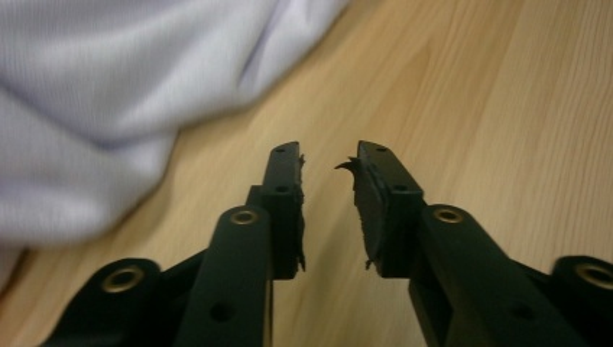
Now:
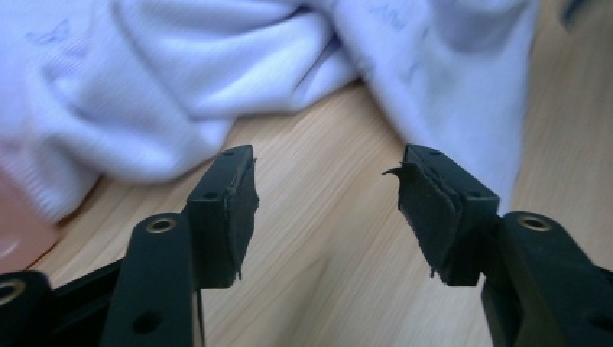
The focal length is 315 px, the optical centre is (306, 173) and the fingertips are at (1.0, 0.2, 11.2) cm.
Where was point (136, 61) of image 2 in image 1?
[6, 101]
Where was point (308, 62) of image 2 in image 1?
[250, 41]
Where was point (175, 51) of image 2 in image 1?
[67, 67]
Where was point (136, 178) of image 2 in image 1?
[64, 240]
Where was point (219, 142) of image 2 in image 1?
[158, 168]
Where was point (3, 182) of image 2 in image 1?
out of view
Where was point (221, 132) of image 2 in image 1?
[160, 153]
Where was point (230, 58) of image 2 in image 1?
[147, 55]
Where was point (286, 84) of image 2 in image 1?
[227, 75]
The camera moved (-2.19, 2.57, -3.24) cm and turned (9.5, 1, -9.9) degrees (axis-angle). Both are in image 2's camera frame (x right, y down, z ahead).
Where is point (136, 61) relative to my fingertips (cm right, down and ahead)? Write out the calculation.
In image 1: (6, 101)
Lens distortion: small
With the camera's turn undone = (6, 101) rotated by (-9.5, -1, 9.9) degrees = (19, 104)
Parallax in x = 19 - 136 = -117 px
Pixels from centre = 19 - 306 = -287 px
Depth = (focal length * move right - pixels from centre * move ahead) / parallax = (315 * (-2.19) - (-287) * (-3.24)) / (-117) = (-689.85 - 929.88) / (-117) = -1619.73 / (-117) = 13.8 cm
Right of the camera = (x - centre x) * depth / focal length = (136 - 306) * 13.8 / 315 = -7.4 cm
Down from the camera = (y - centre y) * depth / focal length = (61 - 173) * 13.8 / 315 = -4.9 cm
Offset = (right, down, depth) - fingertips = (-7.4, -4.9, 13.8) - (1.0, 0.2, 11.2) = (-8.4, -5.1, 2.6) cm
Between the fingers? no
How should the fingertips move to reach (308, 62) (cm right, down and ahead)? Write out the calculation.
In image 1: (250, 41)
Lens distortion: small
With the camera's turn undone = (250, 41) rotated by (-9.5, -1, 9.9) degrees = (266, 91)
Parallax in x = 266 - 308 = -42 px
Pixels from centre = 266 - 306 = -40 px
Depth = (focal length * move right - pixels from centre * move ahead) / parallax = (315 * (-2.19) - (-40) * (-3.24)) / (-42) = (-689.85 - 129.6) / (-42) = -819.45 / (-42) = 19.5 cm
Right of the camera = (x - centre x) * depth / focal length = (308 - 306) * 19.5 / 315 = 0.1 cm
Down from the camera = (y - centre y) * depth / focal length = (62 - 173) * 19.5 / 315 = -6.9 cm
Offset = (right, down, depth) - fingertips = (0.1, -6.9, 19.5) - (1.0, 0.2, 11.2) = (-0.9, -7.1, 8.3) cm
Between the fingers? no
